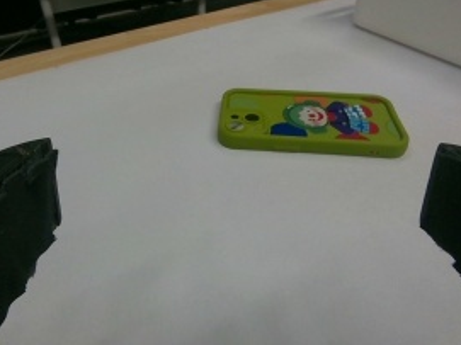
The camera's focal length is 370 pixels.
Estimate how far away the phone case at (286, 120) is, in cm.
30.1
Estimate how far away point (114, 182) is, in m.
0.267
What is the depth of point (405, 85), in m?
0.371
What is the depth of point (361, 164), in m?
0.281
